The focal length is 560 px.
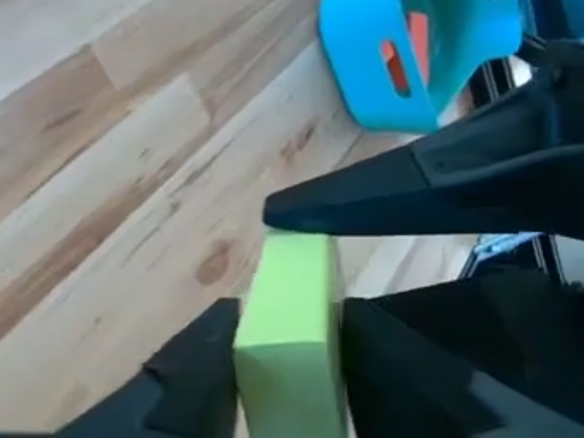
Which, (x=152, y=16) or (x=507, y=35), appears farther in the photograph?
(x=507, y=35)

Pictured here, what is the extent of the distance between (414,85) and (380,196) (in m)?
0.299

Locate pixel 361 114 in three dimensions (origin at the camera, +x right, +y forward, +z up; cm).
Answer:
(5.4, 45.1, 8.3)

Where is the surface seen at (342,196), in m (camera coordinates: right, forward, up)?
(0.011, 0.125, 0.005)

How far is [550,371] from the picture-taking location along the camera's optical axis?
0.446 feet

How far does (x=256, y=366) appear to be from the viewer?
0.292 feet

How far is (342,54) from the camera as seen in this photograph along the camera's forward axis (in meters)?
0.423

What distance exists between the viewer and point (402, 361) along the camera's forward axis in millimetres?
79

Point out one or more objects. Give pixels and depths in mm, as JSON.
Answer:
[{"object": "oblong yellow-green block", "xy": [289, 344], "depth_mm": 88}]

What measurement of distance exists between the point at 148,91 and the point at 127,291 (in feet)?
0.375

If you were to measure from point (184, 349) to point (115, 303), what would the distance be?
0.237m

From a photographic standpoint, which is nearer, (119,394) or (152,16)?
(119,394)

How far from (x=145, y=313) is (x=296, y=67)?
0.212 metres

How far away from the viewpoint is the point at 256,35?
382mm

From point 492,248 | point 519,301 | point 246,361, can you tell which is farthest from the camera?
point 492,248

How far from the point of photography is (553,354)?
0.138 metres

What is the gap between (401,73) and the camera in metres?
0.401

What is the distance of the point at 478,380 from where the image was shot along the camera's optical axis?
74 mm
